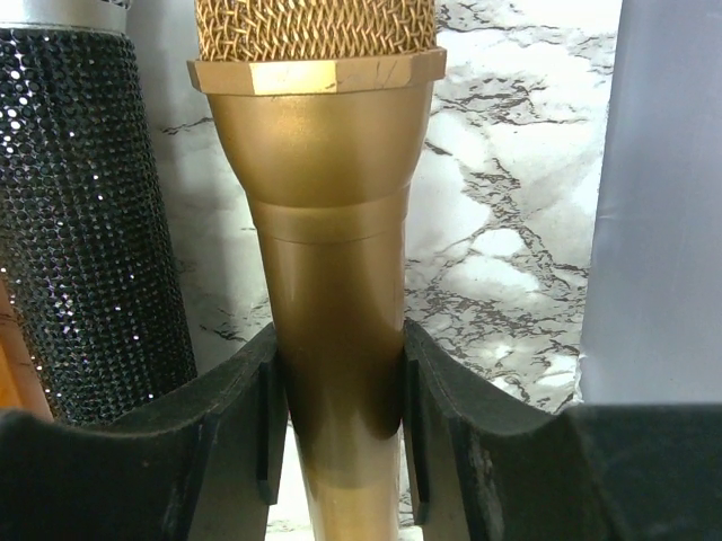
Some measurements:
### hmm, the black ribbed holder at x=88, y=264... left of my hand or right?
left

